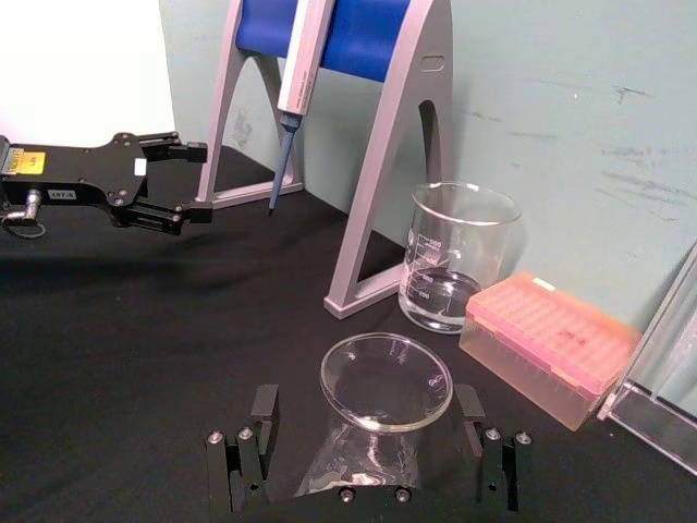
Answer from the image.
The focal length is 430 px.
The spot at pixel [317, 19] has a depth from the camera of 373 millimetres.
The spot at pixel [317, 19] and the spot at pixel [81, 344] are 340 millimetres apart.
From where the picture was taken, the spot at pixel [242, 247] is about 500 millimetres away.
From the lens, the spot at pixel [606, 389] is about 296 millimetres away.
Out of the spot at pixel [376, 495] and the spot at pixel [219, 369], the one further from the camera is the spot at pixel [219, 369].
